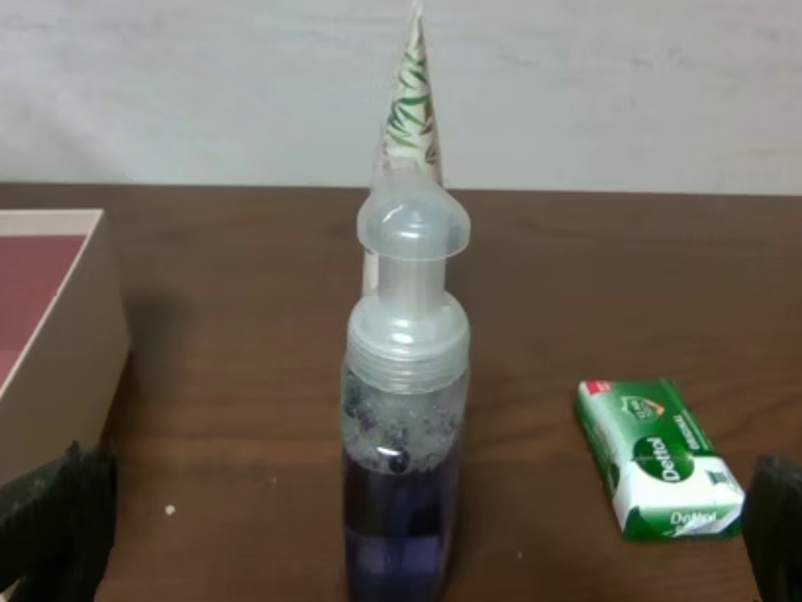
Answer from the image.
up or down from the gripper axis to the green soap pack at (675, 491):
down
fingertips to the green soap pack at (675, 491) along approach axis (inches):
5.7
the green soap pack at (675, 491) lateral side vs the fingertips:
right
